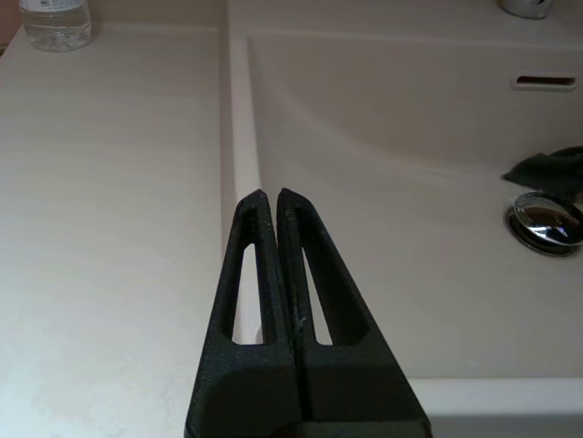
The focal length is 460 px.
The distance between the lens and the spot at (152, 216) is 32.9 centimeters.
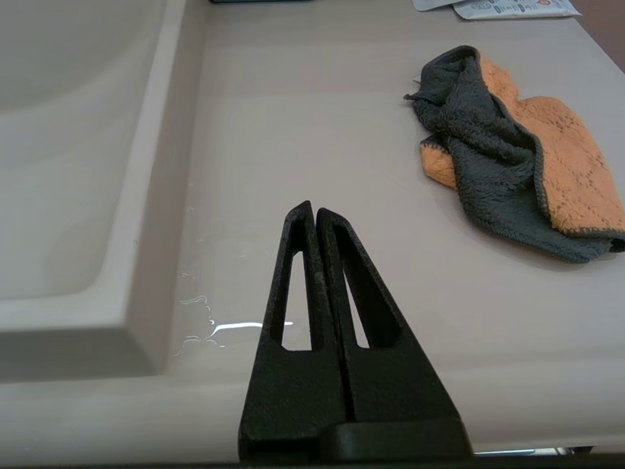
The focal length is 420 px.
The distance between the lens and the spot at (579, 408) is 22.6 centimeters.
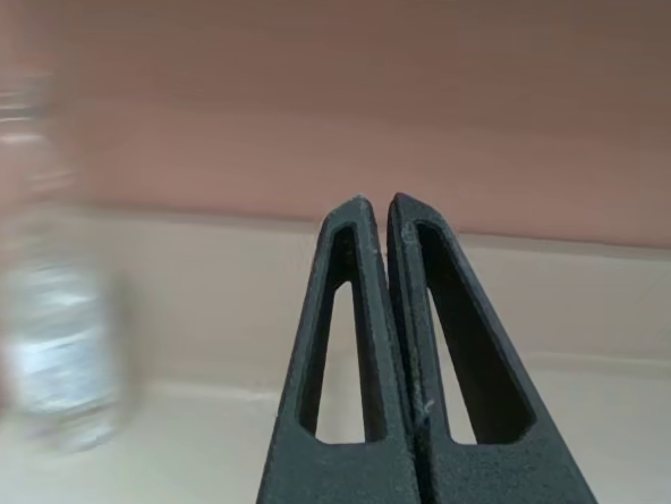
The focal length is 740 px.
The distance between the lens and the spot at (126, 294) is 49.9 centimeters.
